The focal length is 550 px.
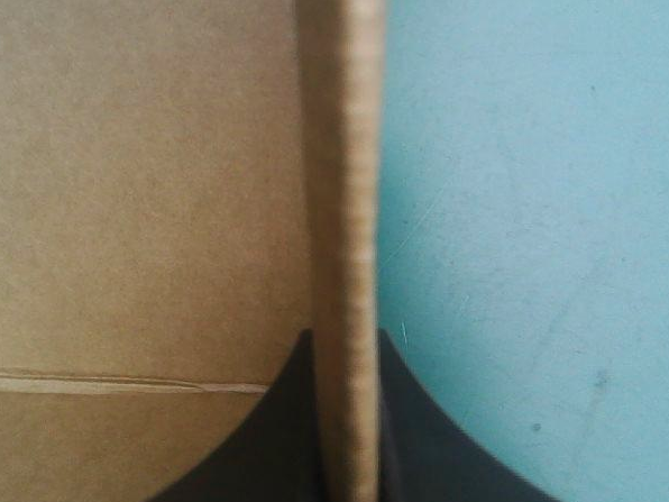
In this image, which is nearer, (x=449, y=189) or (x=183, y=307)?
(x=183, y=307)

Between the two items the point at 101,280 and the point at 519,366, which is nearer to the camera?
the point at 101,280

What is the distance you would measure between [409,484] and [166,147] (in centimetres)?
14.4

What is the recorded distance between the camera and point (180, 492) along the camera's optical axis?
65mm

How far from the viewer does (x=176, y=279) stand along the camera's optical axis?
19.0cm

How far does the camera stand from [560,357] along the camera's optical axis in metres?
0.273

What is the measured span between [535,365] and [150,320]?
18.2 cm

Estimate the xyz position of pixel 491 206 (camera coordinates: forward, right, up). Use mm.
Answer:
(284, 80, 23)

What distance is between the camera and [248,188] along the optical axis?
0.181m

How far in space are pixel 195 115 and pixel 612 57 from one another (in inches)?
8.76

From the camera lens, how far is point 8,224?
188mm

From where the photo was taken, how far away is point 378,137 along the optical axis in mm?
283

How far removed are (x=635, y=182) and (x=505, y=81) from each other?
8.2cm

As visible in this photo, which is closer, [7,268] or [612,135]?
[7,268]

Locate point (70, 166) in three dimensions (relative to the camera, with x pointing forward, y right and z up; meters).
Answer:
(0.183, -0.087, 0.028)

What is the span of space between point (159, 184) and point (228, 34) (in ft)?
0.175

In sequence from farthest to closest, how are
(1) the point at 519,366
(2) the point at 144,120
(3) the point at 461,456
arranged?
(1) the point at 519,366
(2) the point at 144,120
(3) the point at 461,456

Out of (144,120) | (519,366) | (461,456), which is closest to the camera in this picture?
(461,456)

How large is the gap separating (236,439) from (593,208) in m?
0.250

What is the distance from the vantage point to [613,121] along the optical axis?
28.0 cm

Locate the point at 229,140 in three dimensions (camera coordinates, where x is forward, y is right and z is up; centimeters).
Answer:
(17.8, -3.4, 3.6)

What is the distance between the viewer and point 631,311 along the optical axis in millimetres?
271

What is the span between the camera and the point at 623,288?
10.72 inches
